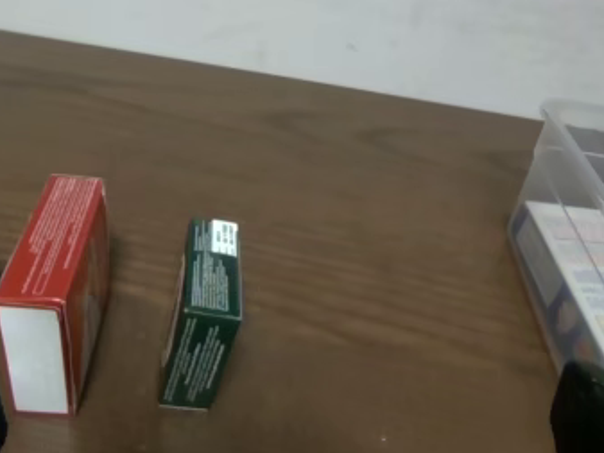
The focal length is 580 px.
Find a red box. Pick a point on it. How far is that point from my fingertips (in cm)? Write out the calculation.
Where the fingertips would meet: at (259, 395), depth ≈ 9.5 cm
Red box: at (51, 298), depth ≈ 22.2 cm
Forward = object depth − fingertip depth = 22.2 − 9.5 = 12.7 cm
Right of the fingertips ≈ -8.1 cm
Down from the fingertips ≈ 0.8 cm
Straight-line distance = √(forward² + right² + down²) = √(12.7² + (-8.1)² + 0.8²) = 15.1 cm
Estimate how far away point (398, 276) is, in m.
0.371
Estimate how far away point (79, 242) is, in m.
0.249
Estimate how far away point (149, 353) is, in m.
0.296
